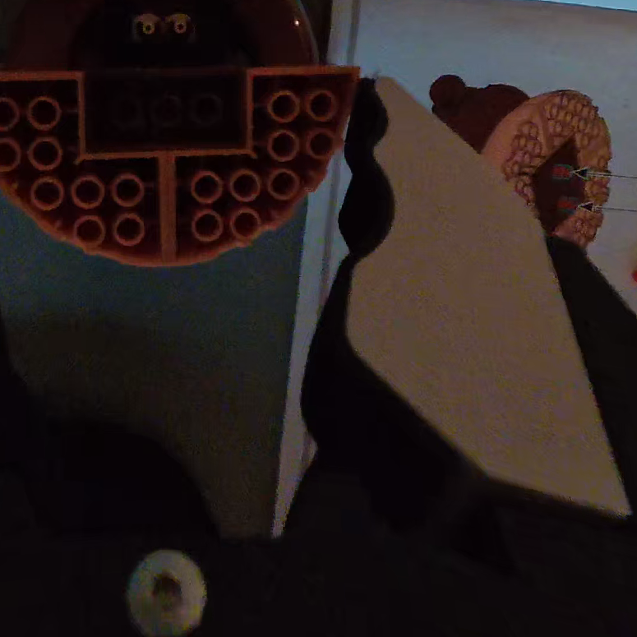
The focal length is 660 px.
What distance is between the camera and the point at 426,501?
0.076m

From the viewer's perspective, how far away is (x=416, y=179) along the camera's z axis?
0.328 ft

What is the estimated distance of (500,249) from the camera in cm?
9.3

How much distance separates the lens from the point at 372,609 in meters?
0.058

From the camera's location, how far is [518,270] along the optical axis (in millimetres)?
91

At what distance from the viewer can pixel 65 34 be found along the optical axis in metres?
0.137
